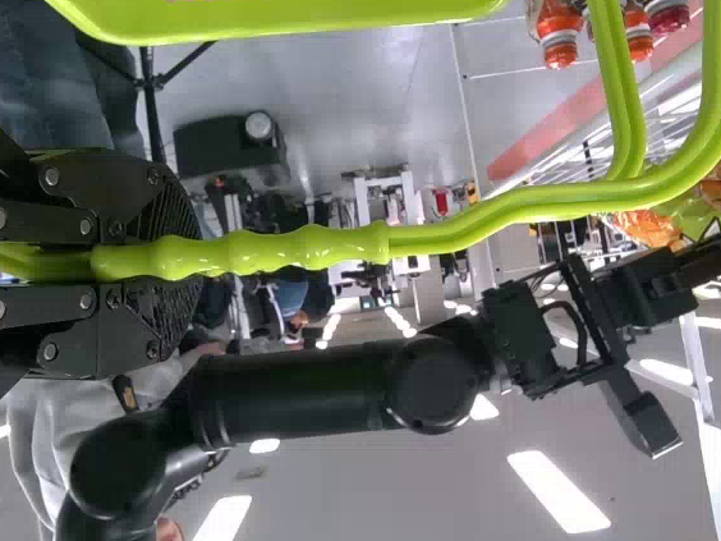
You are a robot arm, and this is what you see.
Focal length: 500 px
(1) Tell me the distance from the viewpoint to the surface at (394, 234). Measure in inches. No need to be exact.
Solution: 6
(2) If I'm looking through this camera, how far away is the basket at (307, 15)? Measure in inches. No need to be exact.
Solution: 13
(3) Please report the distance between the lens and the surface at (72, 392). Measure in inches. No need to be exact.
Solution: 40
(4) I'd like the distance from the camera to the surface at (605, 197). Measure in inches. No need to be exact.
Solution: 6
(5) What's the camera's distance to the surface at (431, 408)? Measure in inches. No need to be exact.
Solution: 16
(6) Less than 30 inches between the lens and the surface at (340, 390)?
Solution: yep
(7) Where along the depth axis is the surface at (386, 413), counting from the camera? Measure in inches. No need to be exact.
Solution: 16
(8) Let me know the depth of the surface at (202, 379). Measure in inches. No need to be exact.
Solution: 17
